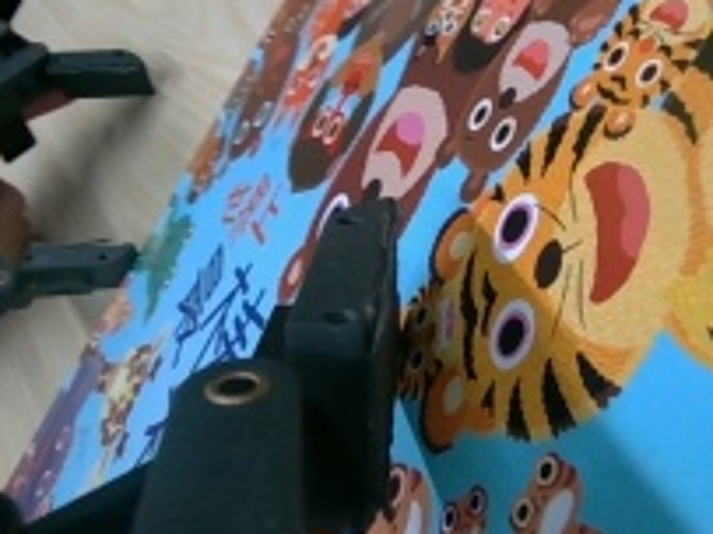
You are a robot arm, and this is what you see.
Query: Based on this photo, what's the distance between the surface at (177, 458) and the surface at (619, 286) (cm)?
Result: 4.5
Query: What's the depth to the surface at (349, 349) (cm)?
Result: 7.8
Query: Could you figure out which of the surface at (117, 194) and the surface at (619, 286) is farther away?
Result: surface at (117, 194)
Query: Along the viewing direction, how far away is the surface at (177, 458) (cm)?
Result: 6.5
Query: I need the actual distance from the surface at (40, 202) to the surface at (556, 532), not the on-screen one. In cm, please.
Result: 38.6
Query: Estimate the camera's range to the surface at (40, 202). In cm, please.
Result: 40.9
